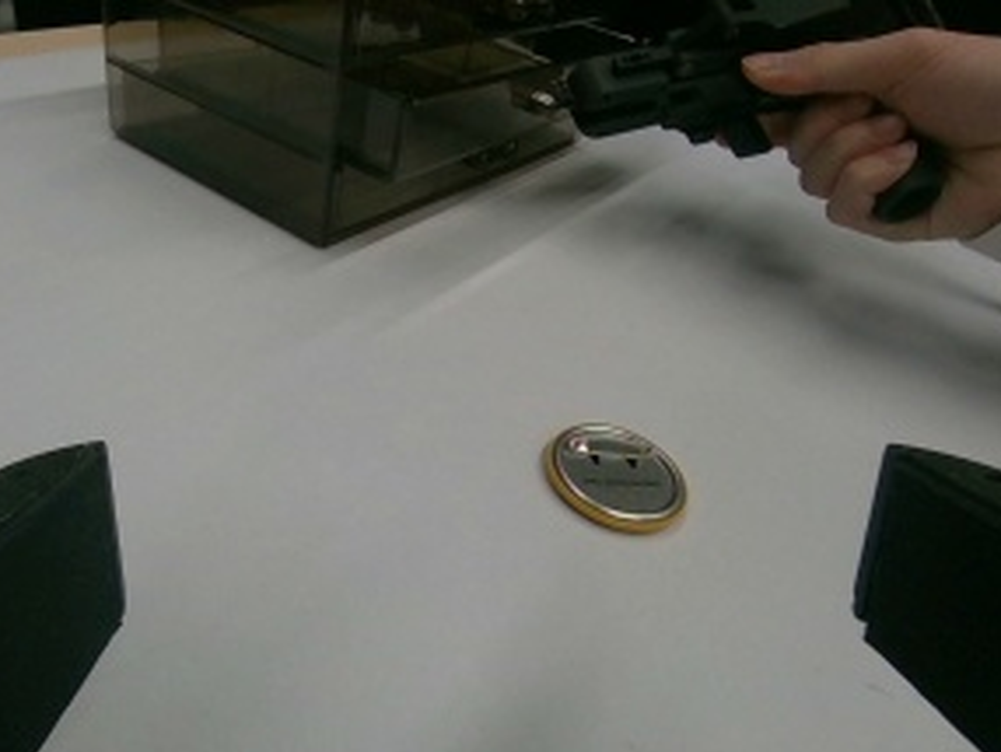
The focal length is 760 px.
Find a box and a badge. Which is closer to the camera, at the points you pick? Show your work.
Box: pixel (327, 106), depth ≈ 27.5 cm
Badge: pixel (614, 477), depth ≈ 23.0 cm
Depths: 23.0 < 27.5
Answer: badge
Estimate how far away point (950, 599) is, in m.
0.076
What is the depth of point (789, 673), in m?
0.192
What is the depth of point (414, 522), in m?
0.207
